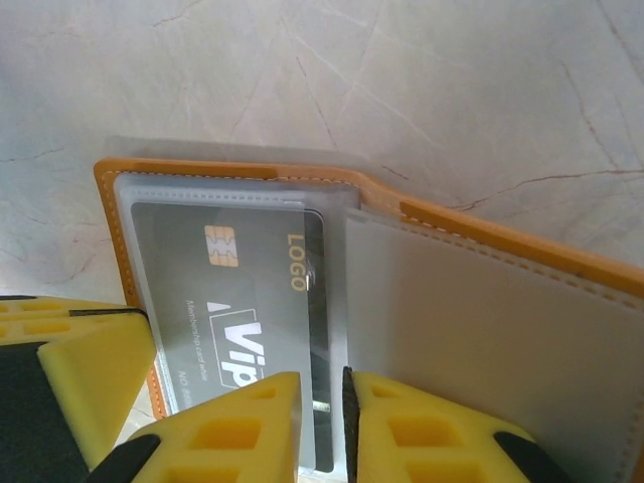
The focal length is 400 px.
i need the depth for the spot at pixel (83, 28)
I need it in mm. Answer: 109 millimeters.
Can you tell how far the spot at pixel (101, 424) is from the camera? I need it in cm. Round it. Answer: 10 centimeters.
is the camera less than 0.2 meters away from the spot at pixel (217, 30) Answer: Yes.
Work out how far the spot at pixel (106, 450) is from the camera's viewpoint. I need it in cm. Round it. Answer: 10 centimeters.
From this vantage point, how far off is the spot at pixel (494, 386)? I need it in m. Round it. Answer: 0.07 meters.
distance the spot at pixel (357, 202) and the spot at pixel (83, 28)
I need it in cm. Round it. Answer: 9 centimeters.
